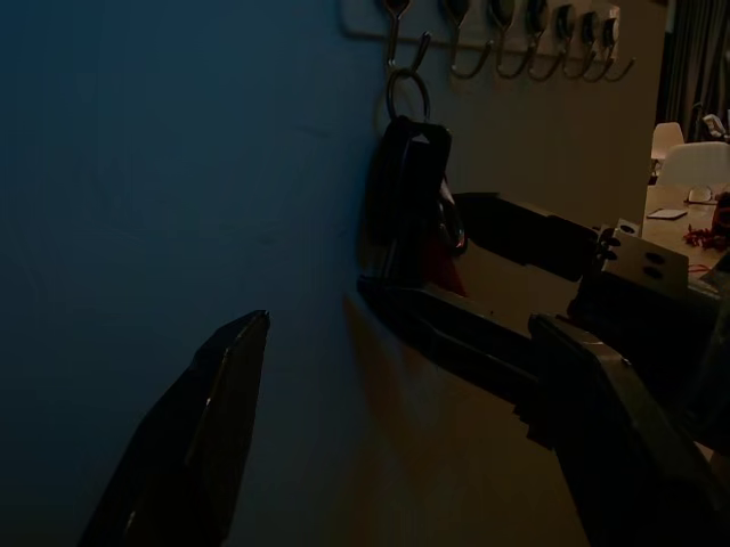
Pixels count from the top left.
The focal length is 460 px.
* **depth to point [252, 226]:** 15.5 centimetres
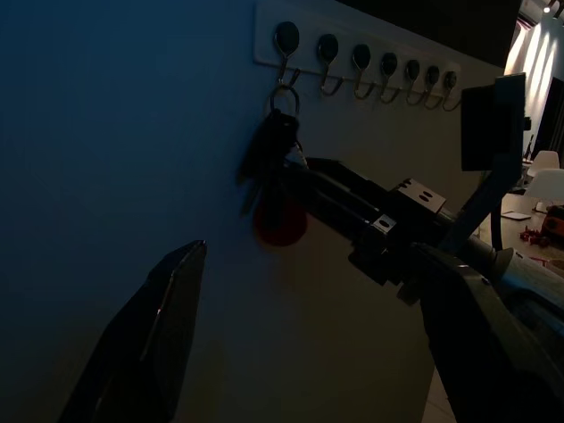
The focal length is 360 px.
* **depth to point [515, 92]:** 16.9 centimetres
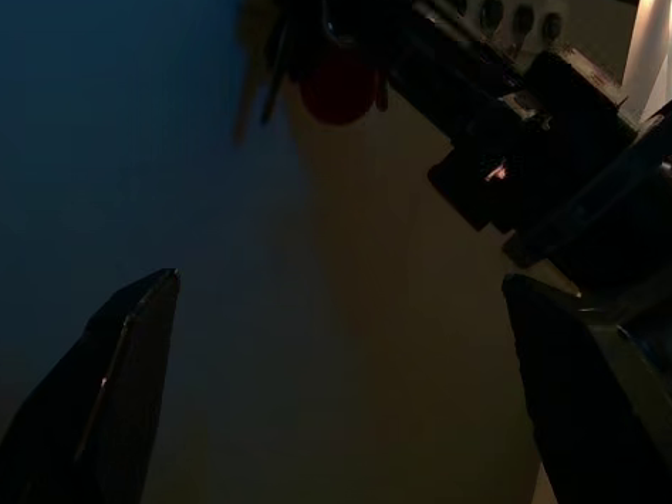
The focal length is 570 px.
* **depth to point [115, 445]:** 7.4 centimetres
